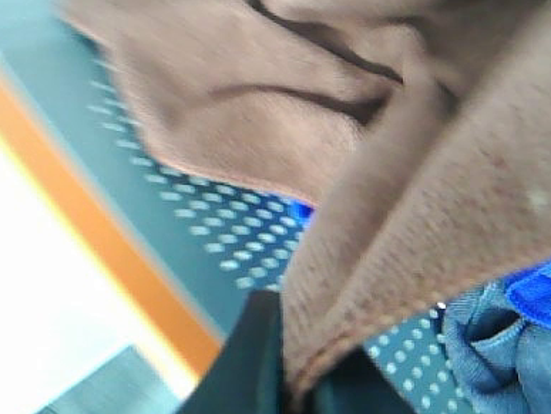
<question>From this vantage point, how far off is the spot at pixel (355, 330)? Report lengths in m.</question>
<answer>0.092 m</answer>
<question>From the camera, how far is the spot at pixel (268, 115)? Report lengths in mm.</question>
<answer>307 mm</answer>
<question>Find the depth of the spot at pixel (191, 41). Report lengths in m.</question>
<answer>0.303 m</answer>
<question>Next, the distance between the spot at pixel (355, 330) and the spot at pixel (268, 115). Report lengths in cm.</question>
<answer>22.3 cm</answer>
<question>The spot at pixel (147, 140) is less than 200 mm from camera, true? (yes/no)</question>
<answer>no</answer>
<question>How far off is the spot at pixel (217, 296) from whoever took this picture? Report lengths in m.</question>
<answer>0.307 m</answer>
